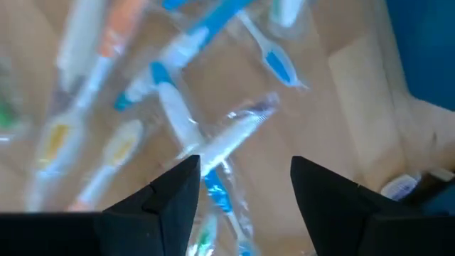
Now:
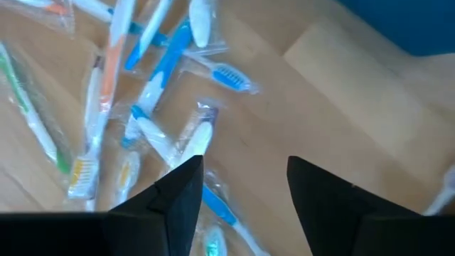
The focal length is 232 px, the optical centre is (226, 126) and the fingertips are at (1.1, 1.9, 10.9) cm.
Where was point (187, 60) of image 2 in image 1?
[234, 22]
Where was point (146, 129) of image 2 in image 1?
[167, 101]
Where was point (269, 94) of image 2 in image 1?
[304, 95]
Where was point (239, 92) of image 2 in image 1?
[287, 86]
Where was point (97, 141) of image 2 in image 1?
[87, 96]
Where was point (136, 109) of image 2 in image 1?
[158, 69]
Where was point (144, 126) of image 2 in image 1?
[166, 97]
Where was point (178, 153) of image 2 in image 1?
[206, 140]
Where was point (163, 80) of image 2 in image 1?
[205, 39]
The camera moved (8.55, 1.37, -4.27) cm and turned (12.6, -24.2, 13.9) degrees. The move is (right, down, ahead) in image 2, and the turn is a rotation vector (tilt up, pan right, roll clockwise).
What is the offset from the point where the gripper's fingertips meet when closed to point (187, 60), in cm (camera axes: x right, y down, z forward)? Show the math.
Same point in image 1: (234, 22)
Lens distortion: small
Corrected for the turn = (234, 22) rotated by (-12.6, 24.2, -13.9) degrees = (314, 62)
Shift in x = 314 - 187 = 127 px
Pixels from centre = 314 - 226 = 88 px
Depth = (focal length · move right - pixels from centre · move ahead) / shift = (232 · 8.55 - 88 · (-4.27)) / 127 = (1983.6 - (-375.76)) / 127 = 2359.36 / 127 = 18.6 cm
Right of the camera = (x - centre x) · depth / focal length = (187 - 226) · 18.6 / 232 = -3.1 cm
Down from the camera = (y - centre y) · depth / focal length = (60 - 126) · 18.6 / 232 = -5.3 cm
From the fingertips = (right, down, depth) - fingertips = (-3.1, -5.3, 18.6) - (1.1, 1.9, 10.9) = (-4.2, -7.2, 7.7) cm
Is that point where the fingertips would close? no
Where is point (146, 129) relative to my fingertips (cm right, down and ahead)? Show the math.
Same point in image 1: (167, 101)
Lens distortion: small
Corrected for the turn = (167, 101) rotated by (-12.6, 24.2, -13.9) degrees = (268, 155)
Shift in x = 268 - 146 = 122 px
Pixels from centre = 268 - 226 = 42 px
Depth = (focal length · move right - pixels from centre · move ahead) / shift = (232 · 8.55 - 42 · (-4.27)) / 122 = (1983.6 - (-179.34)) / 122 = 2162.94 / 122 = 17.7 cm
Right of the camera = (x - centre x) · depth / focal length = (146 - 226) · 17.7 / 232 = -6.1 cm
Down from the camera = (y - centre y) · depth / focal length = (129 - 126) · 17.7 / 232 = 0.2 cm
From the fingertips = (right, down, depth) - fingertips = (-6.1, 0.2, 17.7) - (1.1, 1.9, 10.9) = (-7.2, -1.7, 6.8) cm
Is that point where the fingertips would close? no
